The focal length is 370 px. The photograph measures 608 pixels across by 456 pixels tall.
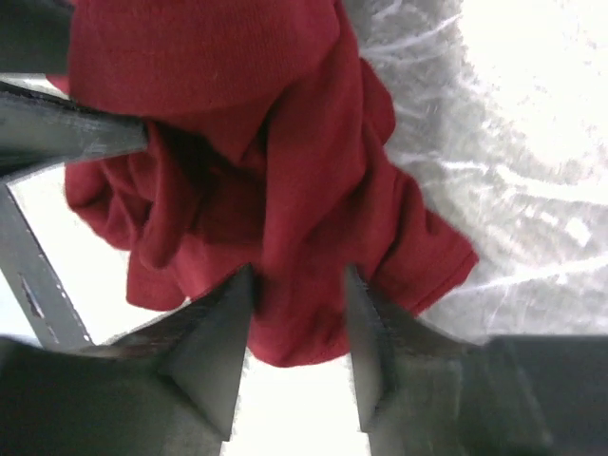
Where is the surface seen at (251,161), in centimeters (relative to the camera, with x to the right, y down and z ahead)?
(-2.1, -2.3, 13.3)

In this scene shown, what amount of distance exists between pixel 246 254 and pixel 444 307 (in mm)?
86

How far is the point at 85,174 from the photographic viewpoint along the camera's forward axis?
0.19 meters

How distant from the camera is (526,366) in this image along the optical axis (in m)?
0.03

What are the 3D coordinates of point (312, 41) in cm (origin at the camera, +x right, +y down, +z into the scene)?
(0.0, -5.0, 10.1)

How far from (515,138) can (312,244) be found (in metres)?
0.08

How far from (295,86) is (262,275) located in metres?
0.07

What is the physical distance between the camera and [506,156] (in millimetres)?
133

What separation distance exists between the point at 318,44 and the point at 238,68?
0.081 ft

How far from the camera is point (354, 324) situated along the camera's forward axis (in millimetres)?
104

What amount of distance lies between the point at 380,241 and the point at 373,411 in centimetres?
7.2

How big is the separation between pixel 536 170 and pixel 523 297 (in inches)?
1.88

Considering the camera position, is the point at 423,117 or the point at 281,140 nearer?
the point at 281,140

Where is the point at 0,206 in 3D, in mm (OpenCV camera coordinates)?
(-361, -22, 429)

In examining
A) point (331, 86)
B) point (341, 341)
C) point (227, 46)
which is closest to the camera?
point (227, 46)

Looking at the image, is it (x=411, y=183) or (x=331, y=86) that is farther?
(x=411, y=183)

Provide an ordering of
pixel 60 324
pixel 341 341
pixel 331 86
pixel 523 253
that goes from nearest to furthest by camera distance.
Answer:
1. pixel 331 86
2. pixel 523 253
3. pixel 341 341
4. pixel 60 324

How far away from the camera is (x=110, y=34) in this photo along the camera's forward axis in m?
0.10

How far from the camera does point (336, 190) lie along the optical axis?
5.03 inches

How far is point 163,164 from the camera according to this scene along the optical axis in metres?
0.13

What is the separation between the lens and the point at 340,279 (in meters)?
0.14

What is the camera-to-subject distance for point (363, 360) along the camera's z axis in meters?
0.09

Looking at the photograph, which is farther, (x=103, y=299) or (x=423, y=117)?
(x=103, y=299)
